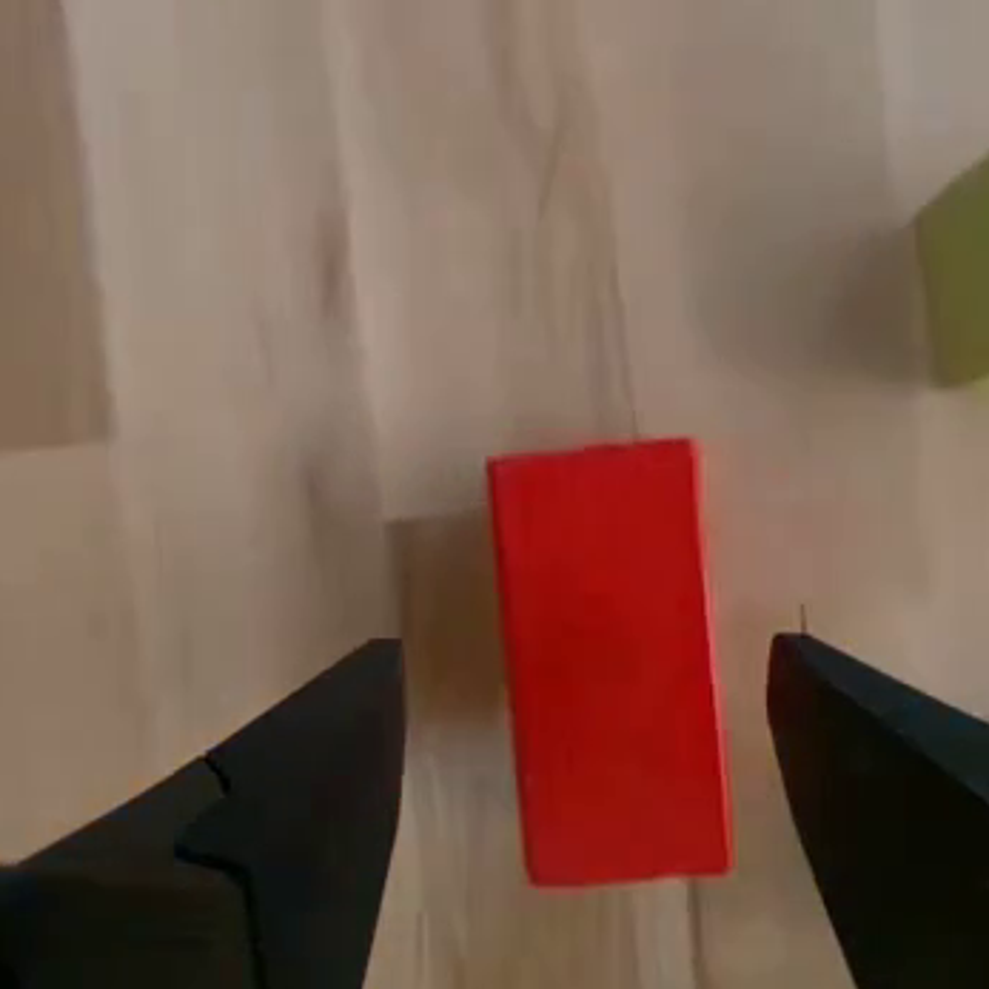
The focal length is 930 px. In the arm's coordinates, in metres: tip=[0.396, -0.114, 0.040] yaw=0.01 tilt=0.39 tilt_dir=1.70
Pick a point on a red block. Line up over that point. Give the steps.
Red block: pixel (597, 511)
Spot straight below the gripper: (594, 650)
Error right in the picture ≈ 0.000 m
Error up in the picture ≈ 0.019 m
Picture right, in the arm's axes = (cos(yaw), sin(yaw)) = (cos(0.01), sin(0.01)) = (1.000, 0.010)
Picture up, in the arm's axes = (-sin(yaw), cos(yaw)) = (-0.010, 1.000)
Move = error right × picture right + error up × picture up = 0.000 × (1.000, 0.010) + 0.019 × (-0.010, 1.000) = (0.000, 0.019) m
New position = tip + move = (0.396, -0.114) + (0.000, 0.019) = (0.396, -0.095) m
Distance to move = √(0.000² + 0.019²) = 0.019 m
Lined up already (within 0.02 m)? 0.019 < 0.02, so yes
